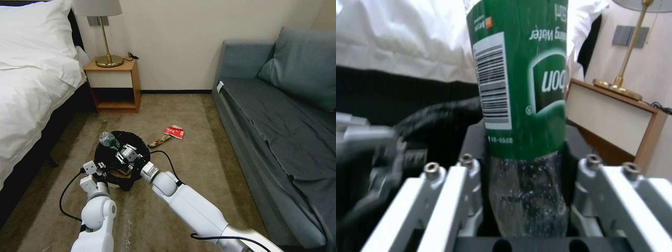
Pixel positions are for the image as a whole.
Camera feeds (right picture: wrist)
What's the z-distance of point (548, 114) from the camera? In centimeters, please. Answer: 8.8 cm
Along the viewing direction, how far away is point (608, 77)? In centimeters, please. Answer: 111.6 cm
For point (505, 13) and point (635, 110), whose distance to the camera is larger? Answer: point (635, 110)
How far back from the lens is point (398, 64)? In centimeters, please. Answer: 44.3 cm
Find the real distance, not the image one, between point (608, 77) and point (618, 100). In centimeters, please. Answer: 45.1 cm
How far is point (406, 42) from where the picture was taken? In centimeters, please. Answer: 42.9 cm
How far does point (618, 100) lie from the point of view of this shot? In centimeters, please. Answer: 74.0 cm
